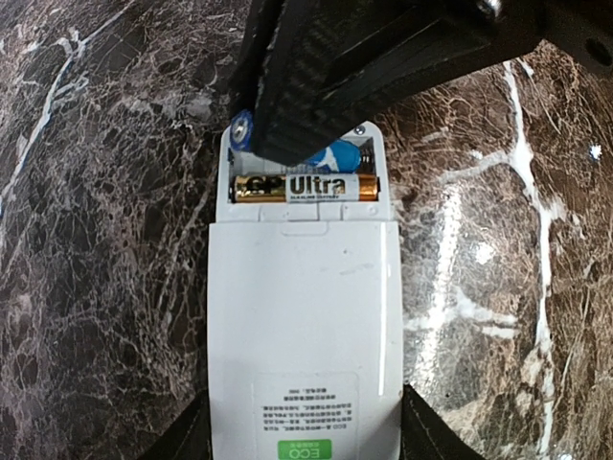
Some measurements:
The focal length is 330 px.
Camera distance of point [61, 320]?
approx. 0.10 m

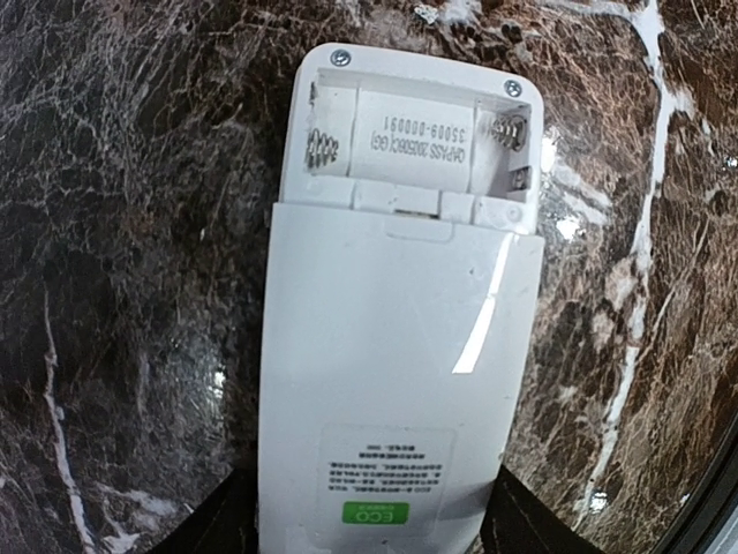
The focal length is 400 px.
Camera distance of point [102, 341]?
approx. 0.09 m

